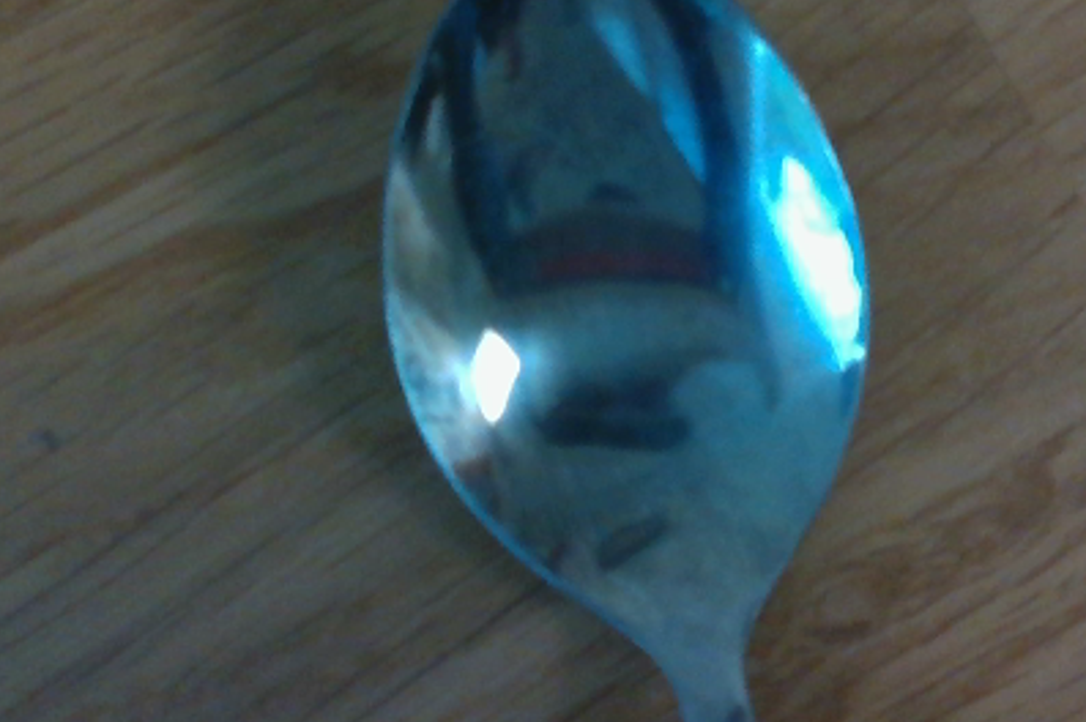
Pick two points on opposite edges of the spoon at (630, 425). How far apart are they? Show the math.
Actual span ≈ 3.7 cm
Endpoints: (417, 425), (852, 425)
Span in pixels = 852 - 417 = 435 px
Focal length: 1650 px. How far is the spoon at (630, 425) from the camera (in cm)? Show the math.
Distance = focal length × actual span / span in pixels = 1650 × 3.7 / 435 = 14.0 cm
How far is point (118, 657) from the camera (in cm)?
15.5
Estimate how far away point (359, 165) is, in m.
0.161
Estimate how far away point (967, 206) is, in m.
0.159
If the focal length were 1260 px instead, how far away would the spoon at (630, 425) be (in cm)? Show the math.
Distance = focal length × actual span / span in pixels = 1260 × 3.7 / 435 = 10.7 cm
